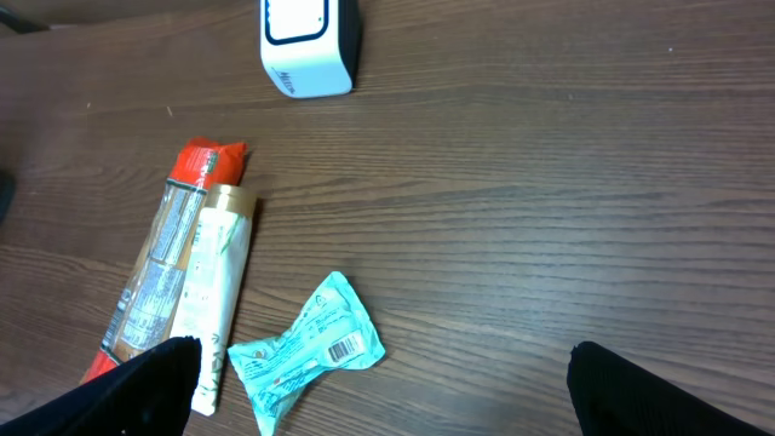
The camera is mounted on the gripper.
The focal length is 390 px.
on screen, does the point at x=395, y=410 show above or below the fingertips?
Below
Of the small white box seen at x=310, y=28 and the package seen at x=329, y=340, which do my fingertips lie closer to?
The package
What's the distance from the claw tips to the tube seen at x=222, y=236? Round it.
32 cm
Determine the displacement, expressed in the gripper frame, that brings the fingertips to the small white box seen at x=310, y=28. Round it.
Left: 7 cm; up: 8 cm; forward: 35 cm
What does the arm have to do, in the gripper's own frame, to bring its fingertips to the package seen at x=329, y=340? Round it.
Left: 4 cm; down: 15 cm; forward: 17 cm
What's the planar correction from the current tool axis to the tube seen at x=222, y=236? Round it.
Left: 16 cm; down: 10 cm
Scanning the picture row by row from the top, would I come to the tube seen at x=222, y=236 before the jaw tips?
Yes
